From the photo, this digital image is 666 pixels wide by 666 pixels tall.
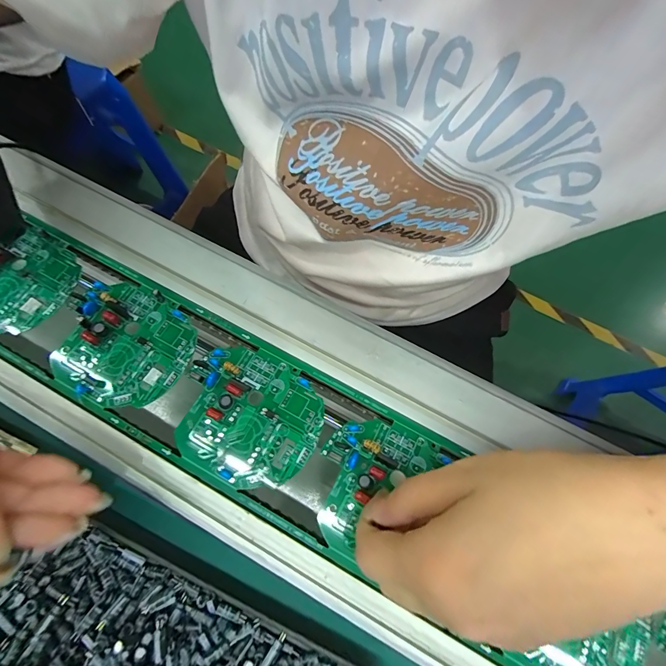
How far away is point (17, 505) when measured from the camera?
5.10 inches

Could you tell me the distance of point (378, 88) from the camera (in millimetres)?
196

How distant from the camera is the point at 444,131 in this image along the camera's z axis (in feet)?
0.59

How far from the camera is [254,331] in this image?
253mm

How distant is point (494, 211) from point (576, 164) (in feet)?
0.16

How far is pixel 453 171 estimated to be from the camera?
0.629 feet

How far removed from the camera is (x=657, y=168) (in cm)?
16.6

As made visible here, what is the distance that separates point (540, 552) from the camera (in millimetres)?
130

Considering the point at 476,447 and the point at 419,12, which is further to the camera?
the point at 476,447

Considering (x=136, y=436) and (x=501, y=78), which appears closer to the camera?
(x=501, y=78)

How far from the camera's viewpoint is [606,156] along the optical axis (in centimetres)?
17.4

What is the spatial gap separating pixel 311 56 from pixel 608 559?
0.26 meters

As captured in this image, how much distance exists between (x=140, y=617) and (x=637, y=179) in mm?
308

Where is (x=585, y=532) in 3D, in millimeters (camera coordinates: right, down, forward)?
(89, 70, 127)

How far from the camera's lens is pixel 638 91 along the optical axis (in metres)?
0.15

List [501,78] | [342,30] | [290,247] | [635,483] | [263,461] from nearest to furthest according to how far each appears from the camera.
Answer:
[635,483], [501,78], [342,30], [263,461], [290,247]

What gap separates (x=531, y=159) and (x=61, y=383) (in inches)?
12.34

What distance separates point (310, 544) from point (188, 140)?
146.7 centimetres

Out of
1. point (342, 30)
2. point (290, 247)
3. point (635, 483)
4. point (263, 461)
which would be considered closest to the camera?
point (635, 483)

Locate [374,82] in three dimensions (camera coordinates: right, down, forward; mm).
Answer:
(22, -134, 192)

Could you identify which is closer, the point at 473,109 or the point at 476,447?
the point at 473,109

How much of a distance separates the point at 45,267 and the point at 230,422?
189mm

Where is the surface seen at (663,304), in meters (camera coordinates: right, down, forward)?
(0.938, -0.080, 1.017)
